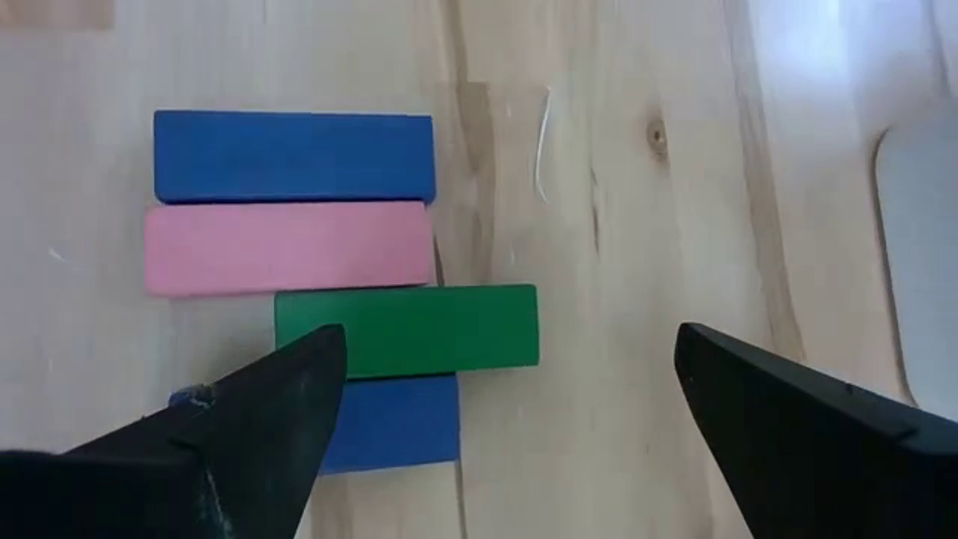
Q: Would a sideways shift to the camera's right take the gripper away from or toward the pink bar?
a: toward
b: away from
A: b: away from
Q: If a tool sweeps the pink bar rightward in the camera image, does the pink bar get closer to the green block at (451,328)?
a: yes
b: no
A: a: yes
